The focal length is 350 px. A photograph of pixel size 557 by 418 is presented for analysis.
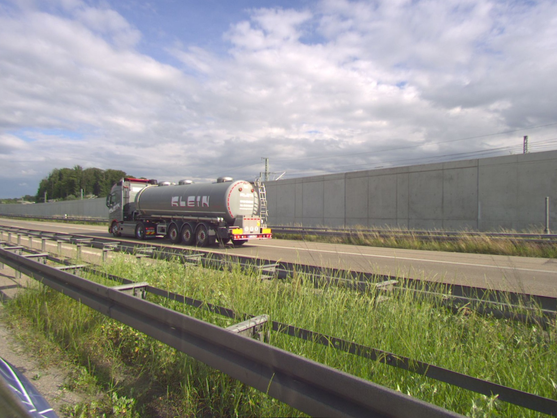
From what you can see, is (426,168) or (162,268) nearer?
(162,268)

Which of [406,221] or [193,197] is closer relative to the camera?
[193,197]

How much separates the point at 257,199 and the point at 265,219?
91cm

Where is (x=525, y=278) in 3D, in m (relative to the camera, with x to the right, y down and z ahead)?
(6.25, 1.72, 8.56)

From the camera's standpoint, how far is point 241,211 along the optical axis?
15431 mm

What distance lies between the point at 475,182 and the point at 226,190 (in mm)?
15971

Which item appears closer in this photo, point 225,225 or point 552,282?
point 552,282

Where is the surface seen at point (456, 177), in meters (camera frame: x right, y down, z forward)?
(11.78, -2.04, 22.46)

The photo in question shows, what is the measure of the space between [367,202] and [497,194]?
8.96m

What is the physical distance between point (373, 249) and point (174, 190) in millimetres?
11207

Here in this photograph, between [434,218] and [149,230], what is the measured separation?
724 inches

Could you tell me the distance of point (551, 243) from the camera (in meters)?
14.3

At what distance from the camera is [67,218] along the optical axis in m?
56.9

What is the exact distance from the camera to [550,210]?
1899 centimetres

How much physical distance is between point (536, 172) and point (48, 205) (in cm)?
8393

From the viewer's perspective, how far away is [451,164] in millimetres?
22712

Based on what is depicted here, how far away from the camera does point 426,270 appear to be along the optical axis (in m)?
9.84

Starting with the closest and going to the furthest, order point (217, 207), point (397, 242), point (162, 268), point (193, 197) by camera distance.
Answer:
point (162, 268) < point (217, 207) < point (193, 197) < point (397, 242)

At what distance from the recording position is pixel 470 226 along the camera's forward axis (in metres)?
21.8

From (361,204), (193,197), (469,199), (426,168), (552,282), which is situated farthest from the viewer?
(361,204)

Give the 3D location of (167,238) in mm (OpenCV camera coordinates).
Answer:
(-6138, 1597, 19590)

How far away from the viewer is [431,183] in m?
23.6

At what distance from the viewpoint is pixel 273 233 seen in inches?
571
